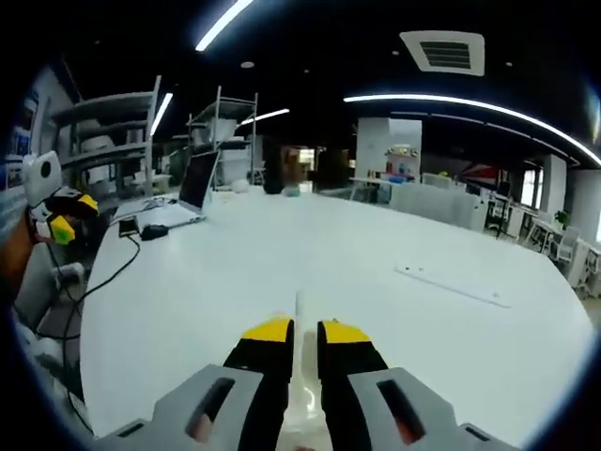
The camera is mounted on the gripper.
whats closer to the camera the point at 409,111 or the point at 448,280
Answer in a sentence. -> The point at 448,280 is nearer the lens.
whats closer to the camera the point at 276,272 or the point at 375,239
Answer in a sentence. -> The point at 276,272 is nearer the lens.
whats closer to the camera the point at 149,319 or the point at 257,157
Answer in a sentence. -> The point at 149,319 is nearer the lens.
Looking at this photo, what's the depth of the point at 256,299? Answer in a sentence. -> I'd estimate 11 inches.
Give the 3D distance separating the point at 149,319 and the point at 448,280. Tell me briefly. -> Around 22 inches.
